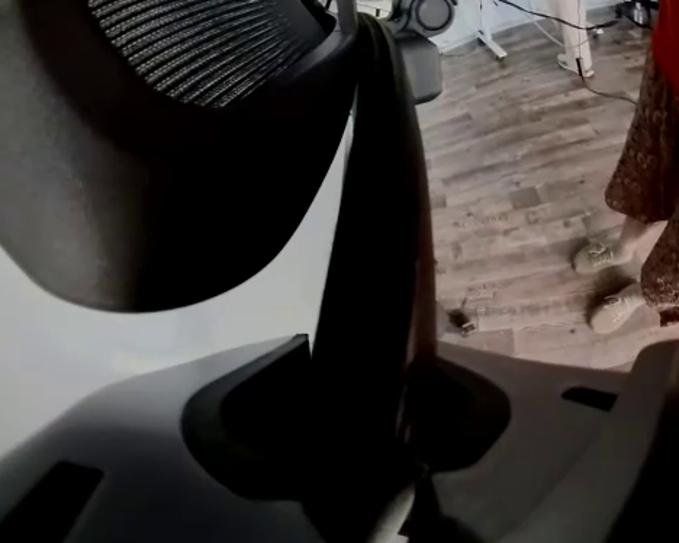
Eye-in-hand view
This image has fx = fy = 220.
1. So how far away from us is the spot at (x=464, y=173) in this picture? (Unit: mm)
That's 987 mm.
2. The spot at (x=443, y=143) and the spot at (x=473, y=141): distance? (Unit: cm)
Around 19.1 cm.
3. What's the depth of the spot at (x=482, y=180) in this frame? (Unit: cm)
Roughly 91.9 cm.
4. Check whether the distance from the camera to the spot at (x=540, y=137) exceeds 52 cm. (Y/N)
Y
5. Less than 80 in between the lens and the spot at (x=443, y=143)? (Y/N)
Y
